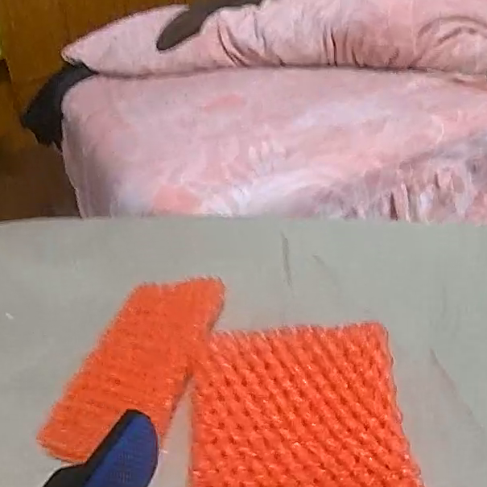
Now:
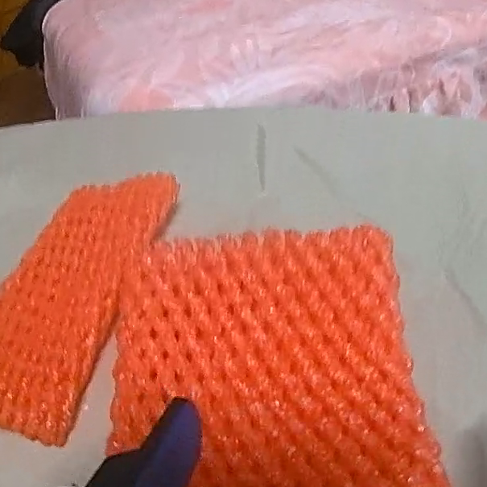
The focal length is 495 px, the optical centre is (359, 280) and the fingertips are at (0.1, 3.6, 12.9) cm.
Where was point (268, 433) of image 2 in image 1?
[304, 462]
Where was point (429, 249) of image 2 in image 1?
[418, 335]
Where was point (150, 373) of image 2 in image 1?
[219, 424]
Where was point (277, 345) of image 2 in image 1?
[309, 405]
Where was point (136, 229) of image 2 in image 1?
[196, 321]
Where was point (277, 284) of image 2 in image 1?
[307, 363]
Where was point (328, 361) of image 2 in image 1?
[344, 414]
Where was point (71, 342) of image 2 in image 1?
[154, 403]
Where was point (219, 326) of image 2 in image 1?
[267, 392]
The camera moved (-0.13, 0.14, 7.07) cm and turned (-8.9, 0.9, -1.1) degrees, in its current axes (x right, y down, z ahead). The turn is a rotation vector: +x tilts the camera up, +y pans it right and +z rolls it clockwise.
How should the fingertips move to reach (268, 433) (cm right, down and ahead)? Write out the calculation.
Same point in image 1: (304, 462)
Lens distortion: too large to triangulate
Estimated depth ~ 12.6 cm
Right of the camera ~ -2.5 cm
Down from the camera ~ 4.1 cm
From the fingertips = (right, down, depth) - fingertips = (-2.5, 4.1, 12.6) - (0.1, 3.6, 12.9) = (-2.6, 0.5, -0.3) cm
Would closing now pinch that exact spot? maybe
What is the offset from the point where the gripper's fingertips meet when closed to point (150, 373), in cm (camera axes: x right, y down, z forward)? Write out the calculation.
Same point in image 1: (219, 424)
Lens distortion: too large to triangulate
Estimated depth ~ 13.6 cm
Right of the camera ~ -6.2 cm
Down from the camera ~ 2.8 cm
From the fingertips = (right, down, depth) - fingertips = (-6.2, 2.8, 13.6) - (0.1, 3.6, 12.9) = (-6.3, -0.8, 0.7) cm
Would closing now pinch that exact spot? no
